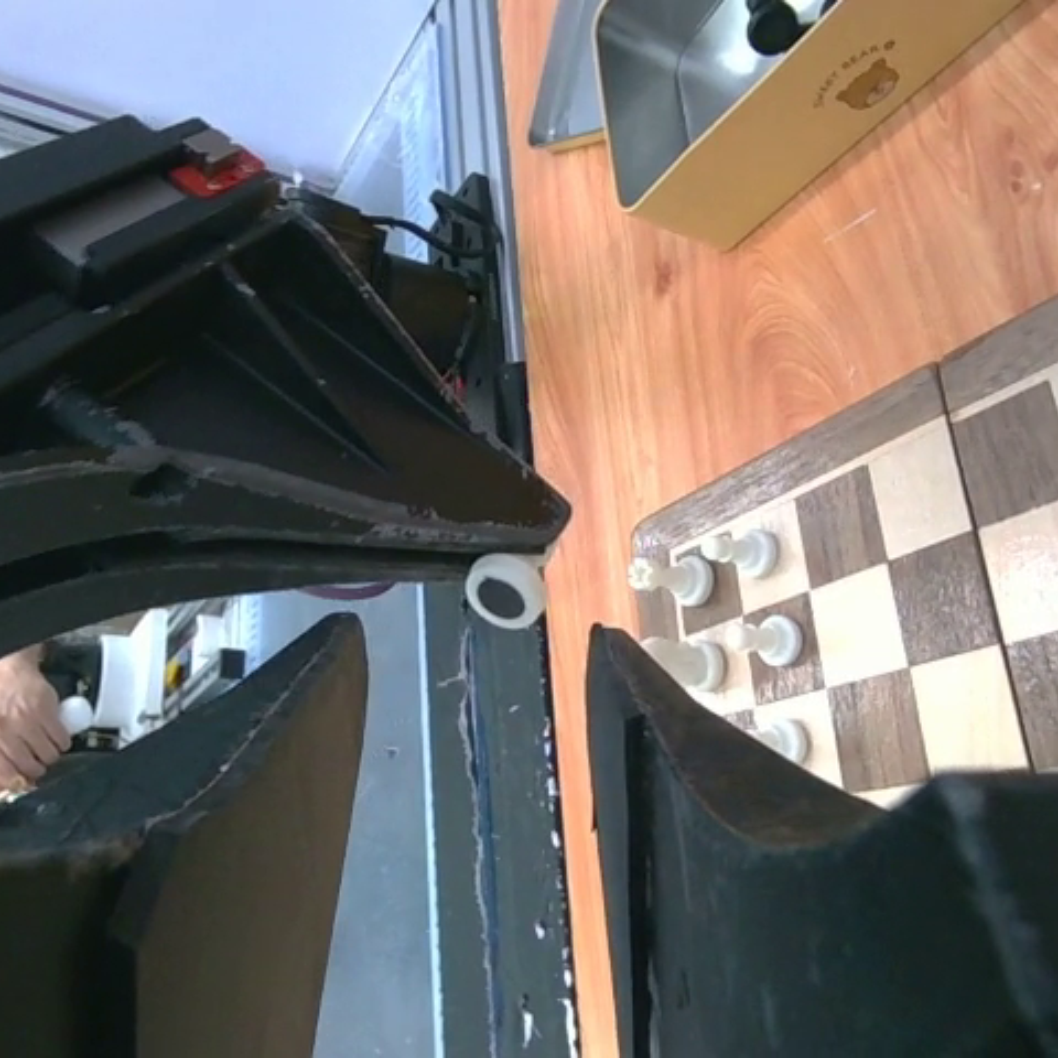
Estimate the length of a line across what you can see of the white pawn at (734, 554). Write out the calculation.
True size ≈ 2.5 cm
Opposite edges: (702, 554), (776, 554)
Size in pixels = 776 - 702 = 74 px
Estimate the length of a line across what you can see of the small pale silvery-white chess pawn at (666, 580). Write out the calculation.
True size ≈ 3.0 cm
Opposite edges: (629, 580), (713, 580)
Size in pixels = 713 - 629 = 84 px
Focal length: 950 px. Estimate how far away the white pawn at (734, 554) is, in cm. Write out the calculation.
Depth = focal length · true size / size in pixels = 950 · 2.5 / 74 = 32.1 cm
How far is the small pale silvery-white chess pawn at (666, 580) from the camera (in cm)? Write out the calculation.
Depth = focal length · true size / size in pixels = 950 · 3.0 / 84 = 33.9 cm
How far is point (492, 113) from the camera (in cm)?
60.4
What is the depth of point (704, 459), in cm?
38.4
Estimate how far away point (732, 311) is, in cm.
38.0
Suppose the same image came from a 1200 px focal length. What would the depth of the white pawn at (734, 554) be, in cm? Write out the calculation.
Depth = focal length · true size / size in pixels = 1200 · 2.5 / 74 = 40.5 cm
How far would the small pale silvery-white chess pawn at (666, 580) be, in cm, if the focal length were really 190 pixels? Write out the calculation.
Depth = focal length · true size / size in pixels = 190 · 3.0 / 84 = 6.8 cm
